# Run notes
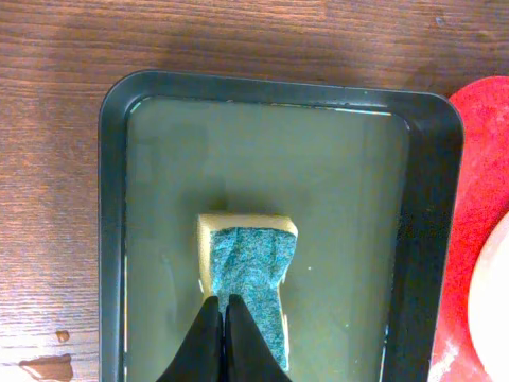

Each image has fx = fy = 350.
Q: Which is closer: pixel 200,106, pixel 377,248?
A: pixel 200,106
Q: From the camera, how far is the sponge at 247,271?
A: ~18.8 cm
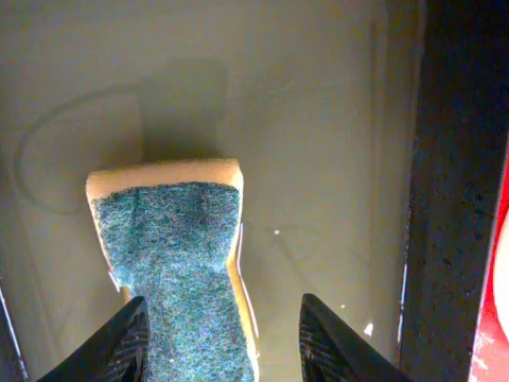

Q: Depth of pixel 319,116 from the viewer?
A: ~13.7 cm
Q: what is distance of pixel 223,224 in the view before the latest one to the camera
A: ~19.1 cm
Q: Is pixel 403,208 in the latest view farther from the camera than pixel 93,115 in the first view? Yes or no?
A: no
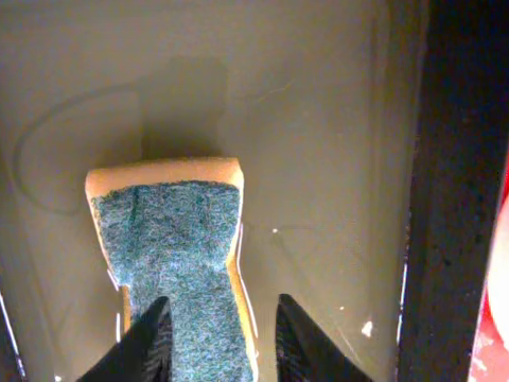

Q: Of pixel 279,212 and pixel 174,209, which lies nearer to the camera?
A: pixel 174,209
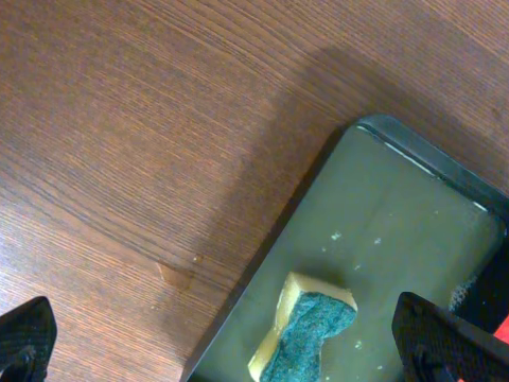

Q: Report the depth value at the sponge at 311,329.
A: ~26.2 cm
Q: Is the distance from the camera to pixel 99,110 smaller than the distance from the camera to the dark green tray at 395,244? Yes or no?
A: yes
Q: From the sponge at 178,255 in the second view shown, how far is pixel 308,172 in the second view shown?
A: ~6.2 cm
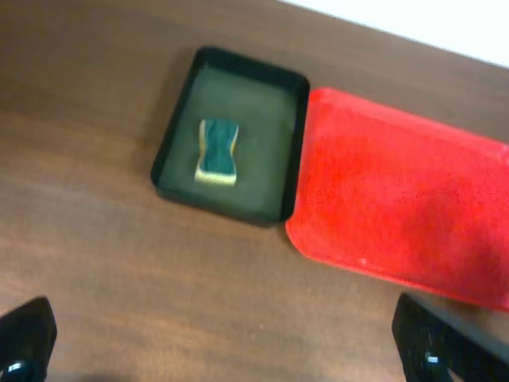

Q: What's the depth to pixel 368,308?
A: ~45.0 cm
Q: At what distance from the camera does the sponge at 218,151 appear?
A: ~46.2 cm
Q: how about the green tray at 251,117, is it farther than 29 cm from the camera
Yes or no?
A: yes
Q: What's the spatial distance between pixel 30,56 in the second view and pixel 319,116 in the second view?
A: ~10.7 cm
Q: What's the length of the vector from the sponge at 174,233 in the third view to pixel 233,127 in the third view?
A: ~4.7 cm
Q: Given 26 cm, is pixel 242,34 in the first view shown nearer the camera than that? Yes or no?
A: yes
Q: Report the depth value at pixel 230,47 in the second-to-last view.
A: ~24.8 cm
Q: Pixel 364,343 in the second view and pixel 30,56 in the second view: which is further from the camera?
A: pixel 30,56 in the second view
